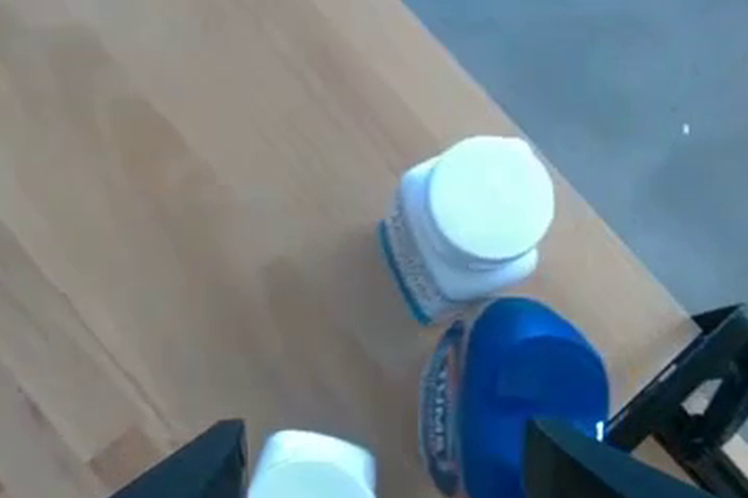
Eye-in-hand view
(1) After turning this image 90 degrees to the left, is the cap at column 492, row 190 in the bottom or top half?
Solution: top
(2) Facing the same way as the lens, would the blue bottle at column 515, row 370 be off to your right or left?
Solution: right
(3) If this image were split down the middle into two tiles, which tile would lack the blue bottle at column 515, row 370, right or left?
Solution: left
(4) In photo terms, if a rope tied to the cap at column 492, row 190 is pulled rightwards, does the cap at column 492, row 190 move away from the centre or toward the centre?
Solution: away from the centre
